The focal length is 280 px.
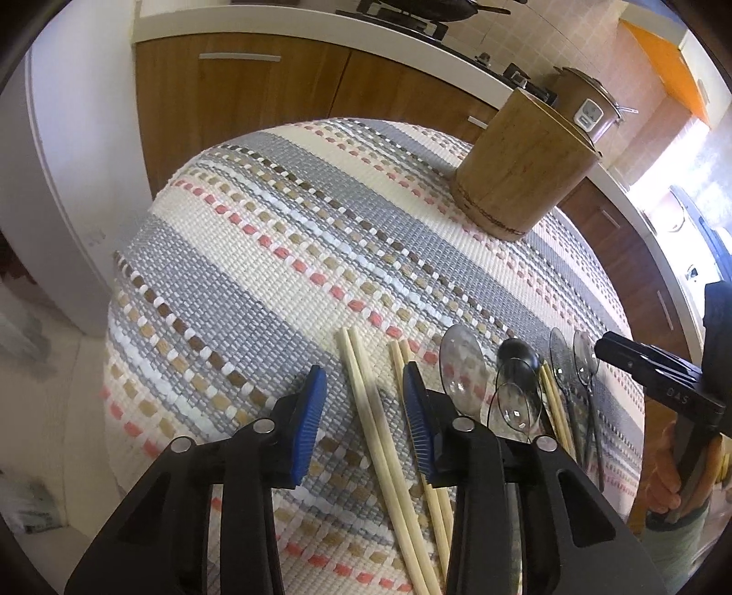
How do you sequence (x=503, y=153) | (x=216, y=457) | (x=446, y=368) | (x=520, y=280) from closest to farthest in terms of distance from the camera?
(x=216, y=457) < (x=446, y=368) < (x=503, y=153) < (x=520, y=280)

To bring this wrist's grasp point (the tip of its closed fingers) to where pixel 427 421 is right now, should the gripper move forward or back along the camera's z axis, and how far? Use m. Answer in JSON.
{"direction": "back", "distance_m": 0.049}

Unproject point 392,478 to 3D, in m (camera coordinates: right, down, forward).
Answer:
(0.013, 0.085, 0.117)

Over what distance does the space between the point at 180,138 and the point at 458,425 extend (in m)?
0.63

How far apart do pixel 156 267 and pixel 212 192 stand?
6.6 cm

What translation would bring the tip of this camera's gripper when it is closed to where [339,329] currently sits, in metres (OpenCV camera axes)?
(-0.013, -0.021, 0.016)

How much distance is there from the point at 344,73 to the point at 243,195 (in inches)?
13.80

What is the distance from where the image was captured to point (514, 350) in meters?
0.18

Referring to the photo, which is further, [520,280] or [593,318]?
[593,318]

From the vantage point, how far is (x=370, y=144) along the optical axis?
0.793ft

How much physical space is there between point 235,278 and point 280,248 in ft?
0.11

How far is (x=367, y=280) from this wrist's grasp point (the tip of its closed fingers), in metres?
0.06

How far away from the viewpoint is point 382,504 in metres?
0.11

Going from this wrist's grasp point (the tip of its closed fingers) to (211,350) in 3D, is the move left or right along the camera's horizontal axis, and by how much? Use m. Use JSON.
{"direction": "left", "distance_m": 0.073}

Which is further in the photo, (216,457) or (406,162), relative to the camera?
(406,162)

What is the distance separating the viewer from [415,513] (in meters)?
0.11

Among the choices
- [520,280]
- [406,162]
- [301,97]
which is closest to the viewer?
[520,280]

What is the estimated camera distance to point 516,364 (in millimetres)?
173

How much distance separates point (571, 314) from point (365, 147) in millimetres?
265

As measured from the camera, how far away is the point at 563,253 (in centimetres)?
28.9

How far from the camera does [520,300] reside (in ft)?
0.69

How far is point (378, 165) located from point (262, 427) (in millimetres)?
224

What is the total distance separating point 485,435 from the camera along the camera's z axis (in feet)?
0.23

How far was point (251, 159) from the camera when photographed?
0.18 meters

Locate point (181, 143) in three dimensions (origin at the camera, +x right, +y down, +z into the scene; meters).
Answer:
(-0.373, -0.324, 0.414)

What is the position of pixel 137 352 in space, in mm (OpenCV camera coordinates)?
(-111, 24, 103)

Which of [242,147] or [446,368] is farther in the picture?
[242,147]
